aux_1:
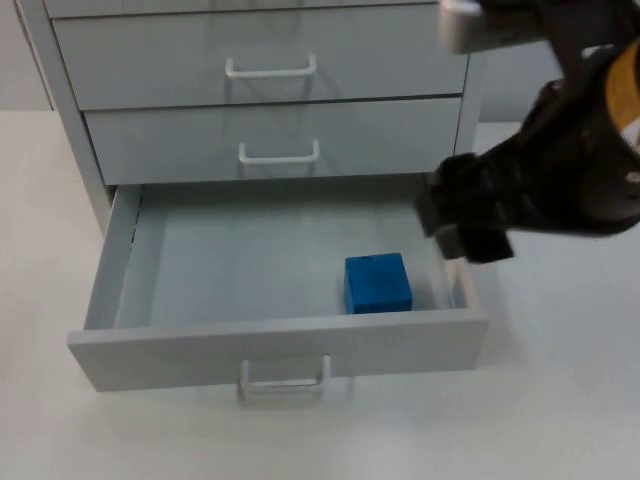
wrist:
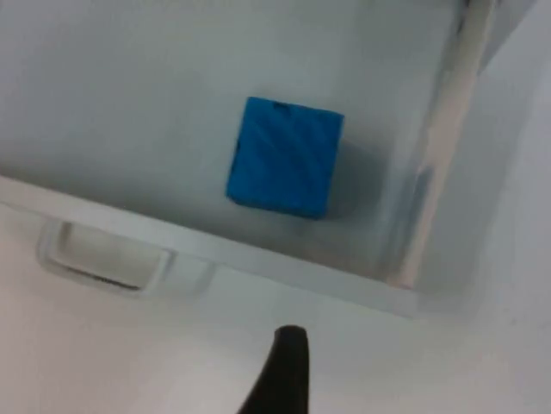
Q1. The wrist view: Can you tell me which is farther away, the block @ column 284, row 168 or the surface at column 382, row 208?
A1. Looks like the surface at column 382, row 208.

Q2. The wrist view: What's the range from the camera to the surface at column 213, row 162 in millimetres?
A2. The depth is 324 mm.

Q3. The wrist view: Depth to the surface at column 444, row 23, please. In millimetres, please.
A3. I'd say 299 mm.

